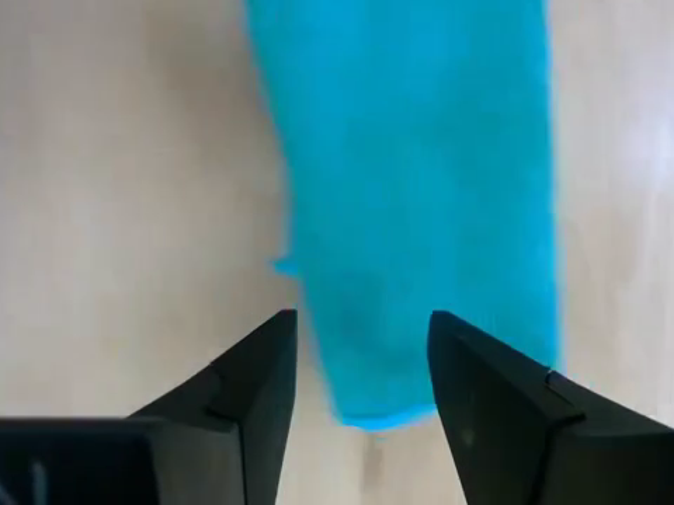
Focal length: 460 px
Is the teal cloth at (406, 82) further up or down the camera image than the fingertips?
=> The teal cloth at (406, 82) is further up in the camera image.
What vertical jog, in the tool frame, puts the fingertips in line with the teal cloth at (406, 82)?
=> The up/down move of the end effector in its own frame that lines it up with the teal cloth at (406, 82) is 59 mm up.
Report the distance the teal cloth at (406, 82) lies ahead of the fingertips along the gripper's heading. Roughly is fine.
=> The along-axis distance from the fingertips to the teal cloth works out to 58 mm.
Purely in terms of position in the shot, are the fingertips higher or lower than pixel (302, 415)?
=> In the shot, the fingertips appear higher than pixel (302, 415).
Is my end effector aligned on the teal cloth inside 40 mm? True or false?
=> false
